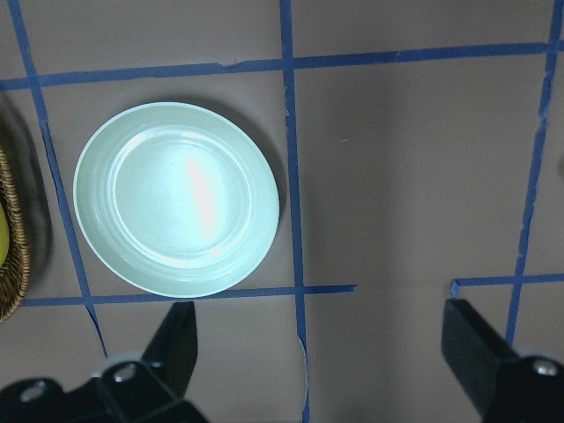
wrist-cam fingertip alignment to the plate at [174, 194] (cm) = left 13.1; up 0.2
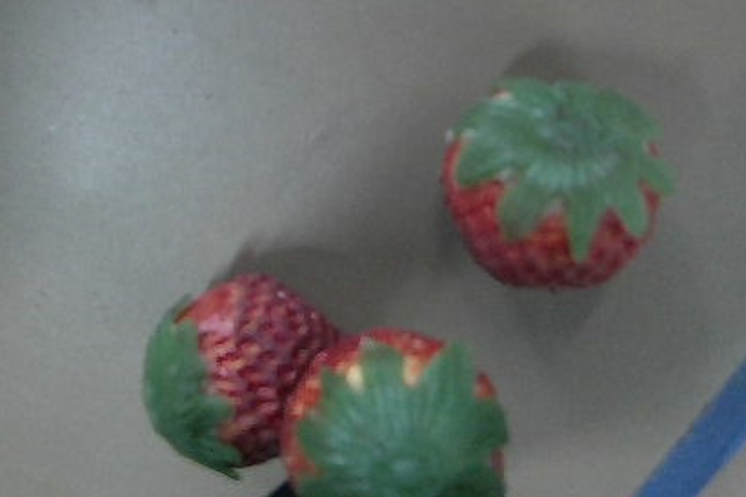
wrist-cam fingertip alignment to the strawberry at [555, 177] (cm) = right 2.0; up 6.2
